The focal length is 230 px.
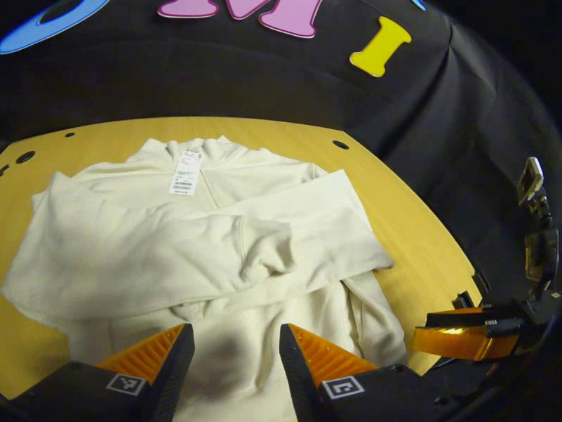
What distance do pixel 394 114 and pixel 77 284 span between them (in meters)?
1.012

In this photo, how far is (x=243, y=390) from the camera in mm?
129

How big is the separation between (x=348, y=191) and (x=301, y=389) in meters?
0.340

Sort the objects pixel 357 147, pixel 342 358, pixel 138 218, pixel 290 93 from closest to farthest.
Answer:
pixel 342 358, pixel 138 218, pixel 290 93, pixel 357 147

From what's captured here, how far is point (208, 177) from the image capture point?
0.334 m

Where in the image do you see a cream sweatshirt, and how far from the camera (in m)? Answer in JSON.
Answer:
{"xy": [185, 252], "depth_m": 0.182}

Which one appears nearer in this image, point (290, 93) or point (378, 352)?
point (378, 352)

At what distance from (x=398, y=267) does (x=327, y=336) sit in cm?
20.0

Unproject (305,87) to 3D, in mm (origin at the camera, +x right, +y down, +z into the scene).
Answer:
(84, -391, 541)

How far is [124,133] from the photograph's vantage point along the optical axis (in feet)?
1.268

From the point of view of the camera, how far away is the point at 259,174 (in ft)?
1.231

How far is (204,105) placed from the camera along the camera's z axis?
0.498m

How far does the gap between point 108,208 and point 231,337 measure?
0.215 metres

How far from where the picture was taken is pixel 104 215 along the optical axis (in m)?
0.198

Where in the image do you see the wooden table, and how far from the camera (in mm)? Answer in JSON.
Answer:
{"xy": [410, 210], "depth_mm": 481}

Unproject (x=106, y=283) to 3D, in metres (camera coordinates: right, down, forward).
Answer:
(-0.153, 0.071, 0.145)

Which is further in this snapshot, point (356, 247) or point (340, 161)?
point (340, 161)

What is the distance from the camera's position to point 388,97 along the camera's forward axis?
64.3 cm

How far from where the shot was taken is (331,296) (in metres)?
0.211
